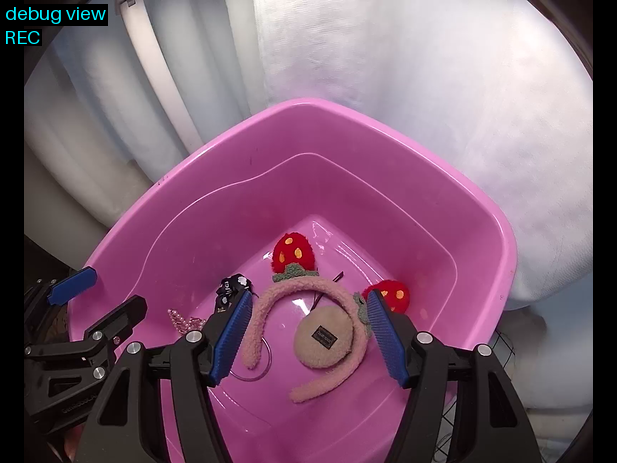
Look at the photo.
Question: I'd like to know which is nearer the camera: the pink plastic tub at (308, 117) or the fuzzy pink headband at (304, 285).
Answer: pink plastic tub

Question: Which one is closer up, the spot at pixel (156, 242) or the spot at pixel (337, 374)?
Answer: spot at pixel (156, 242)

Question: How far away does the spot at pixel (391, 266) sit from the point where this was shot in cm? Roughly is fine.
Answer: 27

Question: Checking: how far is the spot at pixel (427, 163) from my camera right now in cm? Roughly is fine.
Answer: 14

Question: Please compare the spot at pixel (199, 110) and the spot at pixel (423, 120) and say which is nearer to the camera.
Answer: spot at pixel (423, 120)

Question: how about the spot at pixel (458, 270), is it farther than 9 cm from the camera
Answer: Yes

